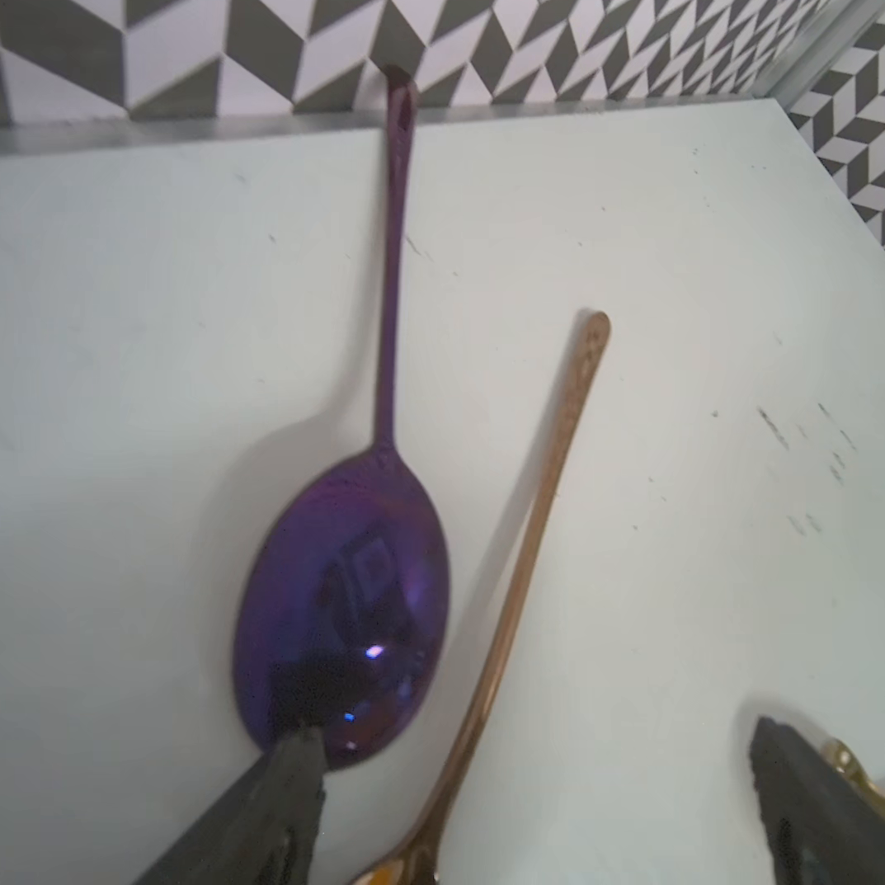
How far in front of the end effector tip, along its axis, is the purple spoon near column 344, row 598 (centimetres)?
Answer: 2.3 centimetres forward.
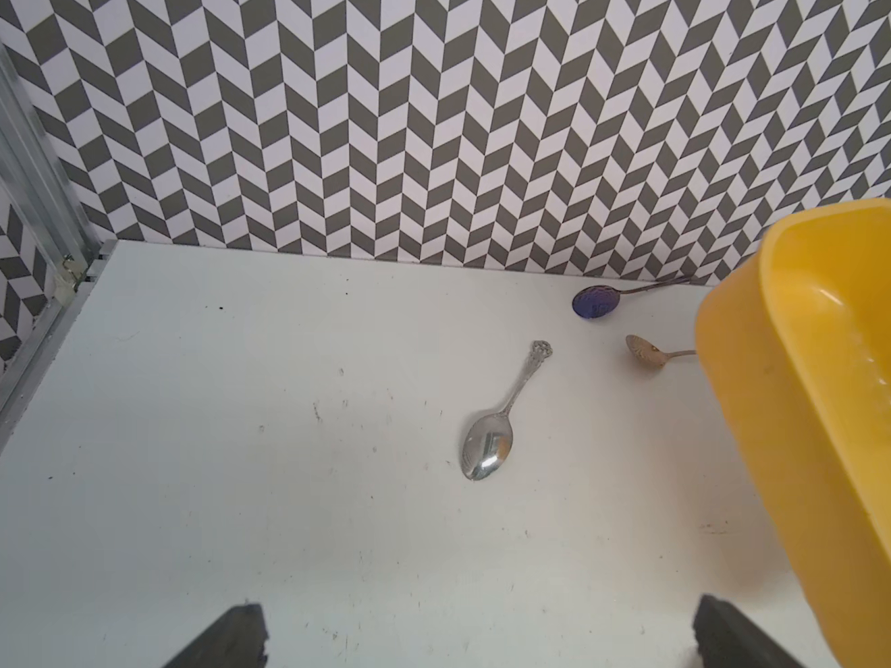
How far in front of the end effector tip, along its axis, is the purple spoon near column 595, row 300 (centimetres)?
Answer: 40.7 centimetres forward.
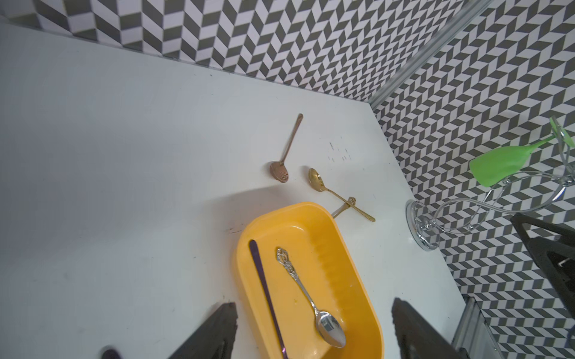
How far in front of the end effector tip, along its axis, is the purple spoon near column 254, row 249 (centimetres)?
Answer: 17.0 centimetres forward.
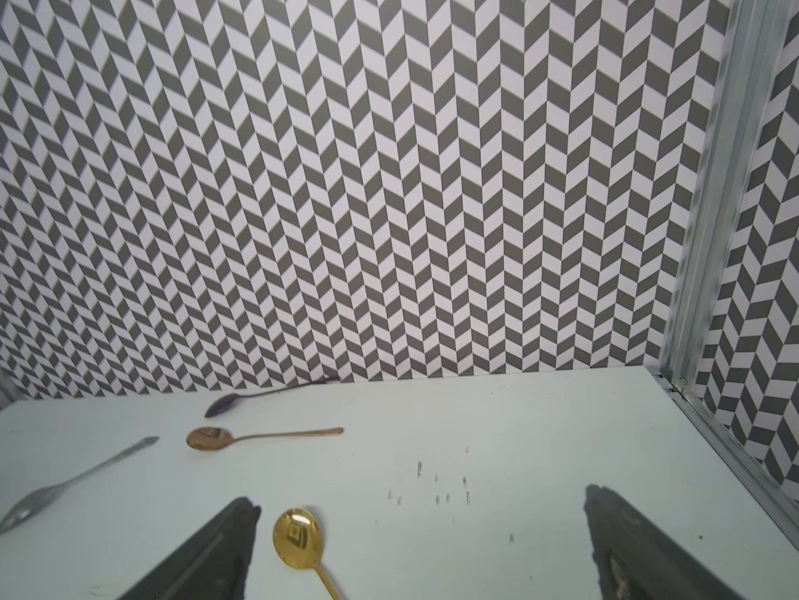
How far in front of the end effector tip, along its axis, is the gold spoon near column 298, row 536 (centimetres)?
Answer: 12.9 centimetres forward.
